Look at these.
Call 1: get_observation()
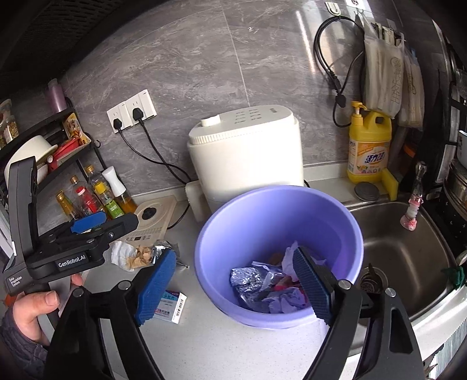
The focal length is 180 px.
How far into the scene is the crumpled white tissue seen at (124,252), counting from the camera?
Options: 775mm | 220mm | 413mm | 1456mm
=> 413mm
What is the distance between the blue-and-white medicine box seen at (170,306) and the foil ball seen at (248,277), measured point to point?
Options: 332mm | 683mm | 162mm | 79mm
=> 162mm
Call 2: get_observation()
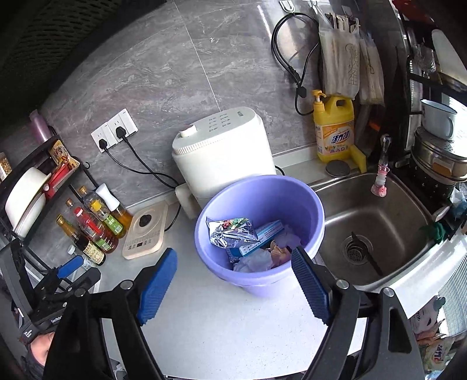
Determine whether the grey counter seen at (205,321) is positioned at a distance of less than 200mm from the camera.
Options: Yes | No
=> No
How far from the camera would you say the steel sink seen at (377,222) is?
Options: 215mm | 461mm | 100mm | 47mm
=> 461mm
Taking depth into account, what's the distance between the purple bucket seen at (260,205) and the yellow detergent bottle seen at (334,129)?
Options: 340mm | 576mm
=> 340mm
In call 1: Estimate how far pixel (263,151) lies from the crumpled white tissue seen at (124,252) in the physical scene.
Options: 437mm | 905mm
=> 437mm
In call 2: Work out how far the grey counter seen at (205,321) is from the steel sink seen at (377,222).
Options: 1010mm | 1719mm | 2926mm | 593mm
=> 593mm
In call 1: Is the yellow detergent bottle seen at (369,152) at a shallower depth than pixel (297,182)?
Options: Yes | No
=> No
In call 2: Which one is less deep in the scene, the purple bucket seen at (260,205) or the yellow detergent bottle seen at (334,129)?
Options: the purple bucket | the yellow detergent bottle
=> the purple bucket
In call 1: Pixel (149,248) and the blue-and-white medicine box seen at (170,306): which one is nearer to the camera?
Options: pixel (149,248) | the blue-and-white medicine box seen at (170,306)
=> the blue-and-white medicine box seen at (170,306)
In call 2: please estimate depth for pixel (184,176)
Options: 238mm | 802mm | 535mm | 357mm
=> 357mm
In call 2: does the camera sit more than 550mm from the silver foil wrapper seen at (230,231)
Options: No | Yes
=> No
